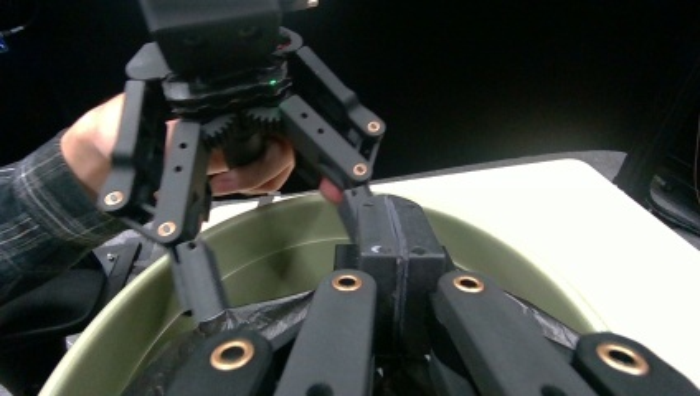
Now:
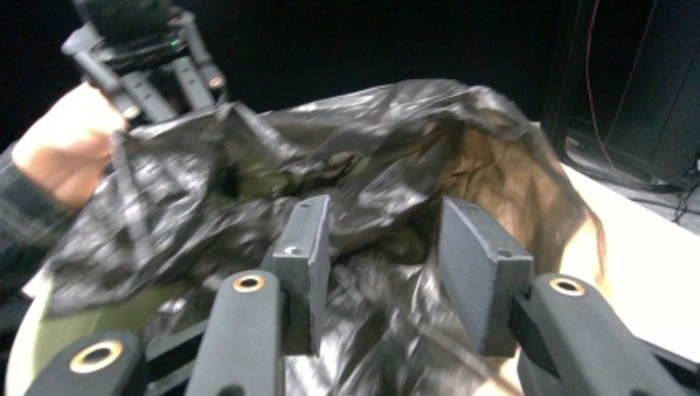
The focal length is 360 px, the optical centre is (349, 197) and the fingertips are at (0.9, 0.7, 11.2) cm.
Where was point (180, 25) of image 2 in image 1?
[286, 54]
